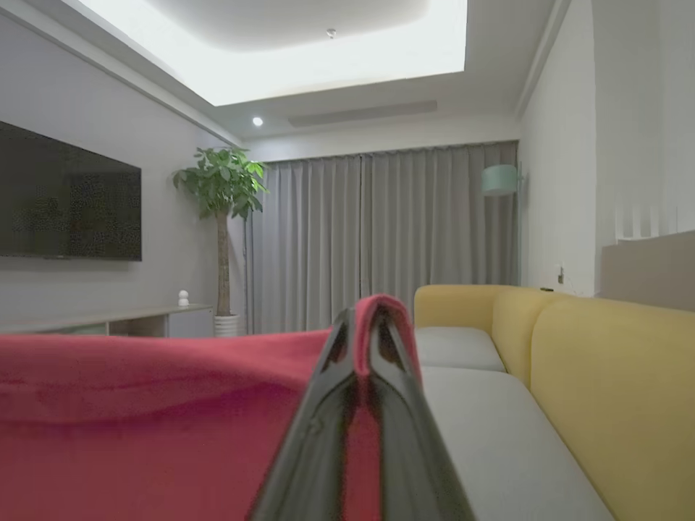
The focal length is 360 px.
Would you say the wall television @ x=35, y=195 lies more than 4 meters from where the camera is? (yes/no) Answer: no
Relative to the camera, is point x=84, y=49 farther off than the potted plant @ x=222, y=188? (yes/no) Answer: no
Distance of point x=58, y=102 from the lens? Answer: 2.32 meters
closer one? point x=248, y=326 / point x=79, y=169 Answer: point x=79, y=169
